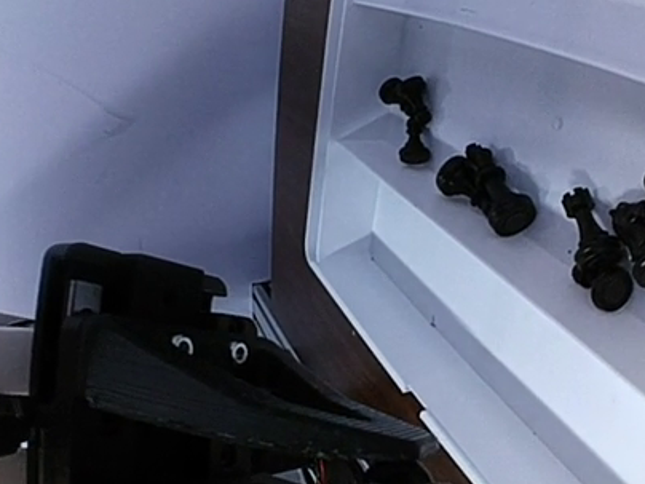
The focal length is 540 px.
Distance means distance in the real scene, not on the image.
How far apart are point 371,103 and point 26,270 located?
459mm

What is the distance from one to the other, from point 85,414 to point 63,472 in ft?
0.05

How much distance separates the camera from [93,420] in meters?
0.12

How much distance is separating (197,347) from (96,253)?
3.8cm

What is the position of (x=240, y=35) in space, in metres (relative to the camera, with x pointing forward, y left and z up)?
(0.517, 0.087, 0.206)

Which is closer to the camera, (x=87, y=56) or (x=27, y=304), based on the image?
(x=87, y=56)

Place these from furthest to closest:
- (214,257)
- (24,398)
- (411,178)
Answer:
1. (214,257)
2. (411,178)
3. (24,398)

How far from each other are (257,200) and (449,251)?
14.59 inches

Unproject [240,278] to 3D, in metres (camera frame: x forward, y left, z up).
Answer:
(0.649, 0.099, -0.044)

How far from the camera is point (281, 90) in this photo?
1.647ft

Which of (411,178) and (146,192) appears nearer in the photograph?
(411,178)

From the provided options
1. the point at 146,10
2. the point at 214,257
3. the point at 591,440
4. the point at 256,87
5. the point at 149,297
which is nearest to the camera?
the point at 149,297

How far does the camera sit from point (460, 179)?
0.23 meters

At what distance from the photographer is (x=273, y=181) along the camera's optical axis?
55.3cm

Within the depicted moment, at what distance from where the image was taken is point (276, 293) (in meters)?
0.59

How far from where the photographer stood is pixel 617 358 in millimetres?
144

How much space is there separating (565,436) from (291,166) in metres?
0.36

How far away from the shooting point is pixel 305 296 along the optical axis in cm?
49.6

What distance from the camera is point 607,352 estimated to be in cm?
14.6

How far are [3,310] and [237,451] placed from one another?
1.761 feet

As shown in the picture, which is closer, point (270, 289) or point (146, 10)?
point (146, 10)

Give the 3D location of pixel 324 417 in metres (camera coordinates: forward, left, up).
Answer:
(0.106, 0.000, -0.035)

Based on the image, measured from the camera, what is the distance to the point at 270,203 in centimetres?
61.5
